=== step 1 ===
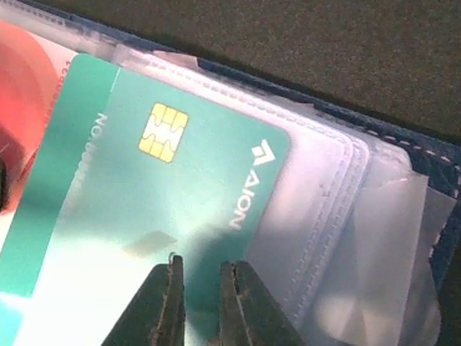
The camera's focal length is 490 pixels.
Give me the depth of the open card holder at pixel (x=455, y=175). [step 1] Approximately 0.089 m
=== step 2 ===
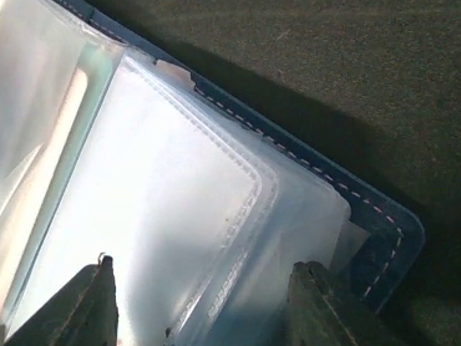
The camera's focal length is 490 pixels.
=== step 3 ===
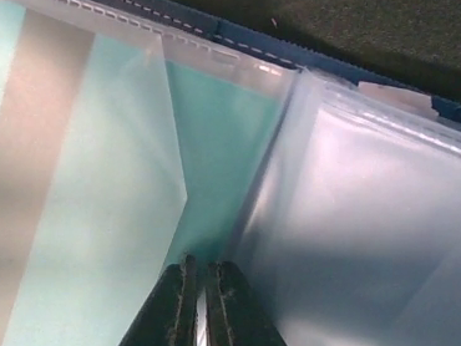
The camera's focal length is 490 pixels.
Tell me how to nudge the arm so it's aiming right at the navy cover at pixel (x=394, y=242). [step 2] Right: 0.036 m / up: 0.012 m
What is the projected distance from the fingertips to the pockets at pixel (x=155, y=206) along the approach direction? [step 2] Approximately 0.011 m
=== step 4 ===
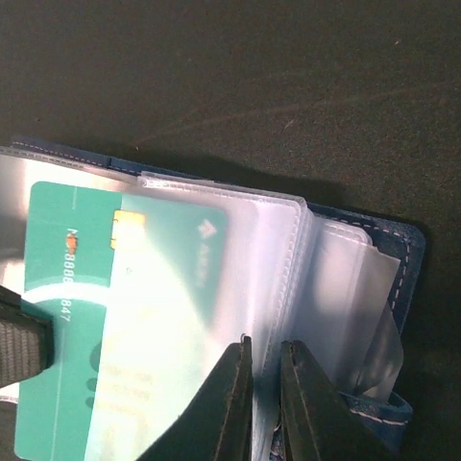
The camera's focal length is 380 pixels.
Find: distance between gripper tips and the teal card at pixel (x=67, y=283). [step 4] Approximately 0.059 m
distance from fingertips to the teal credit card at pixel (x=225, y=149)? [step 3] Approximately 0.030 m
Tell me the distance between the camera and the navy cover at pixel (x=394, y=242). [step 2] Approximately 0.090 m
